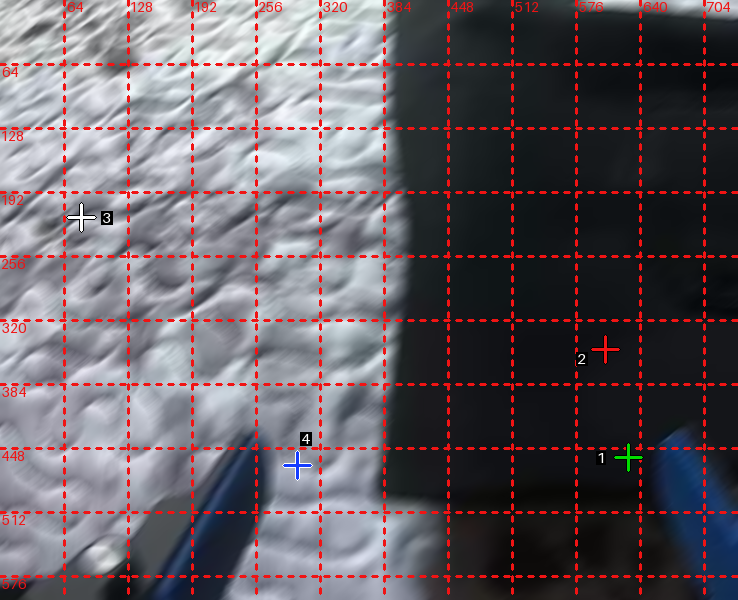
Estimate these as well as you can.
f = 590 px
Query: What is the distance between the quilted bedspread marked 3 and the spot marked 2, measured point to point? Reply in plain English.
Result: Approximately 22.5 centimetres.
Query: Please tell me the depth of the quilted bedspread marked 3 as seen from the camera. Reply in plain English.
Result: Approximately 24.7 centimetres.
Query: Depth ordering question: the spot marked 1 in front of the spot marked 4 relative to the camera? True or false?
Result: True.
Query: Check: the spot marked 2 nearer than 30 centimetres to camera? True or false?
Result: True.
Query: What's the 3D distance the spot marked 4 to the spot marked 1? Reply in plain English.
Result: Approximately 10.5 centimetres.
